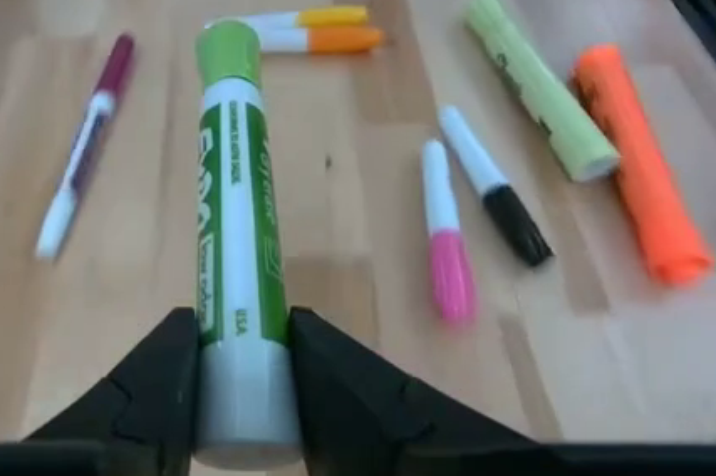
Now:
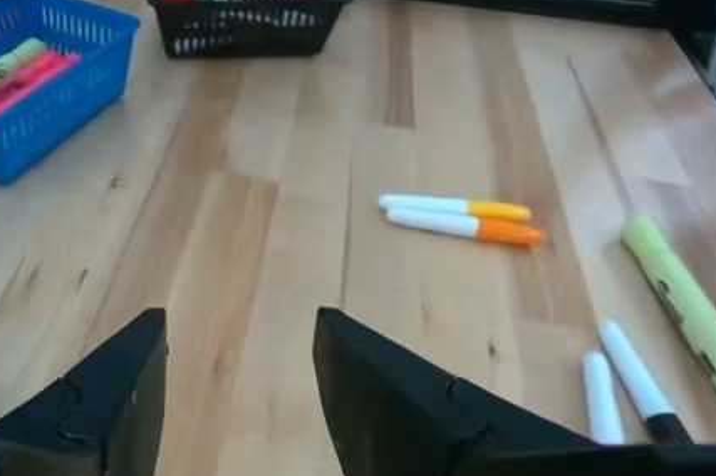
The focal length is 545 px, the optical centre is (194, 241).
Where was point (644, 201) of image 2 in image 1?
out of view
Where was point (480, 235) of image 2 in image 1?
[313, 47]
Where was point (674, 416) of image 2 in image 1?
[505, 186]
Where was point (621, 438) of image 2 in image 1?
[456, 223]
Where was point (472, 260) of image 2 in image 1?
[307, 74]
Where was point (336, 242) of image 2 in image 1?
[159, 85]
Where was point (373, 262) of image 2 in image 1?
[200, 98]
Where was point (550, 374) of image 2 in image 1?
[389, 173]
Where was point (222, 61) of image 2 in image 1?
out of view
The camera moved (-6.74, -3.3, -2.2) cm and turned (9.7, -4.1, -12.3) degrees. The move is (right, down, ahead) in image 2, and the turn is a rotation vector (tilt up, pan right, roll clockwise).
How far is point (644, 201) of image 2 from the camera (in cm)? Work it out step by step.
In image 1: out of view, so can't triangulate
Estimated depth ≈ 34.2 cm
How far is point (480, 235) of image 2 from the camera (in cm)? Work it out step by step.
In image 1: (313, 47)
Lens distortion: small
Without the rotation = (313, 47) rotated by (-9.7, 4.1, 12.3) degrees = (377, 175)
Disparity in x = 377 - 480 = -103 px
Pixels from centre = 377 - 194 = 183 px
Depth = (focal length × move right - pixels from centre × move ahead) / disparity = (545 × (-6.74) - 183 × (-2.2)) / (-103) = (-3673.3 - (-402.6)) / (-103) = -3270.7 / (-103) = 31.8 cm
